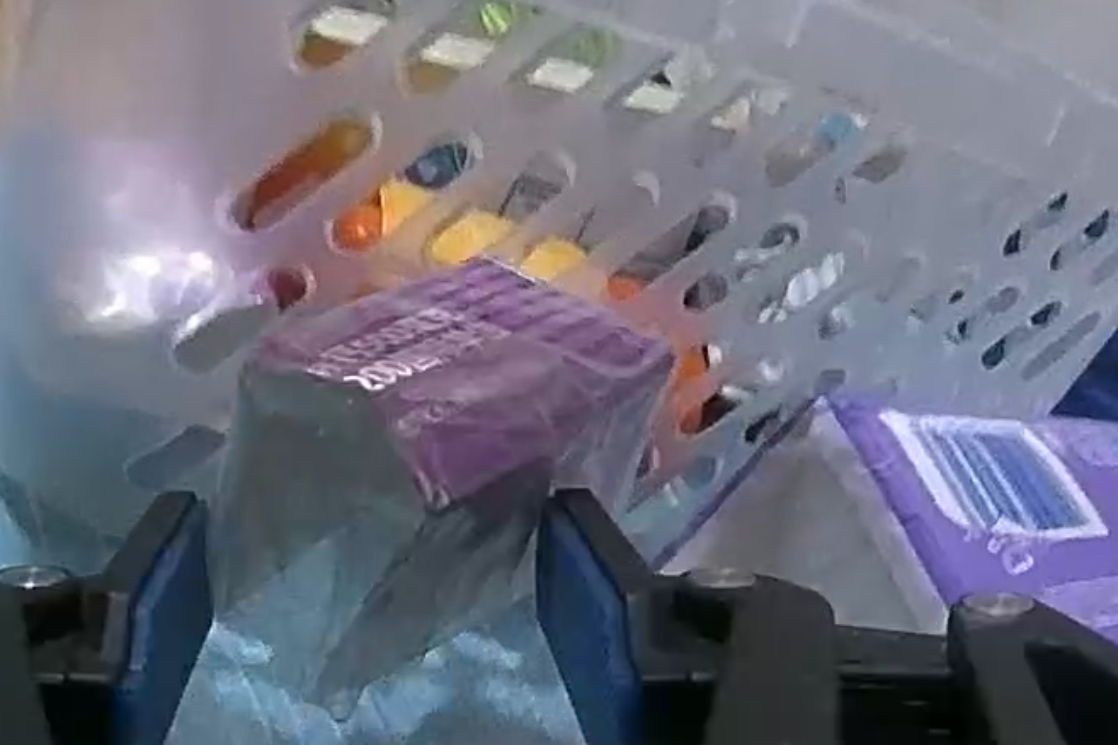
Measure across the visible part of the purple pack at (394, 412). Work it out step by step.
Physical size ≈ 4.1 cm
Edges: (311, 313), (517, 560)
Size in the image = √((517 - 311)² + (560 - 313)²) = 322 px
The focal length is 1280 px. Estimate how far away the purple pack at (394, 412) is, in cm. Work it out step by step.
Depth = focal length · physical size / size in the image = 1280 · 4.1 / 322 = 16.3 cm
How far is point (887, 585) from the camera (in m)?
0.146
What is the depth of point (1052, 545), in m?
0.152
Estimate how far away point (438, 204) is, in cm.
19.0
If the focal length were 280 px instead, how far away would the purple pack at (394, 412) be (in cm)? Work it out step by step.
Depth = focal length · physical size / size in the image = 280 · 4.1 / 322 = 3.6 cm
